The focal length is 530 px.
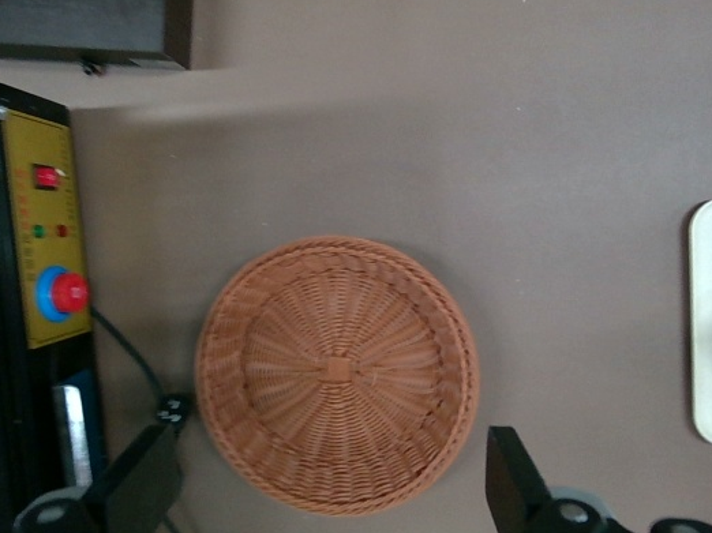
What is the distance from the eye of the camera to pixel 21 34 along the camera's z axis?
0.534 meters

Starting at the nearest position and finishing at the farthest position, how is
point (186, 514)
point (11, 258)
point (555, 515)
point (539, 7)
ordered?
point (555, 515), point (11, 258), point (539, 7), point (186, 514)

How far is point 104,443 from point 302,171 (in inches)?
15.40

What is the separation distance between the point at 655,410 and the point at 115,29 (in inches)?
27.00

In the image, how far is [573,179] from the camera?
55.4 cm

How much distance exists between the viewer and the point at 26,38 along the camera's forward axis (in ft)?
1.752

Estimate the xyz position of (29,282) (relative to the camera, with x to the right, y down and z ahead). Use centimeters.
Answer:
(-31.1, 1.6, 51.3)

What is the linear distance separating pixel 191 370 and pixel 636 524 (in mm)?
529

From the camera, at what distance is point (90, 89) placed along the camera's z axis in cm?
60.4

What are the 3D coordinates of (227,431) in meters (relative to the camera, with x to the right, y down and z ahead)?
(-0.137, 0.176, 0.568)

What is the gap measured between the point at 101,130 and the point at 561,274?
0.537 meters

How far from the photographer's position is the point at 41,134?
54.5cm

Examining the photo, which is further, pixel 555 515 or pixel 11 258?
pixel 11 258

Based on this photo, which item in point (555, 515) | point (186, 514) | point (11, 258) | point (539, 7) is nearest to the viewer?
point (555, 515)

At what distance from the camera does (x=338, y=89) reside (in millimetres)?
574

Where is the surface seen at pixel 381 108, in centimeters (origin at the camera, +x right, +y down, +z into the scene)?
(2.8, -17.1, 57.0)

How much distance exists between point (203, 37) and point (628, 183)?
48.6cm

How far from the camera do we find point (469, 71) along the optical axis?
0.557 m

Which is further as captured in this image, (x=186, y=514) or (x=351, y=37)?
(x=186, y=514)

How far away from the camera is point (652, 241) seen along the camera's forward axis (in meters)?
0.550

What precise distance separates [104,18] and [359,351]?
0.422m

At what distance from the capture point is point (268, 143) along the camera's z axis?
58.6cm
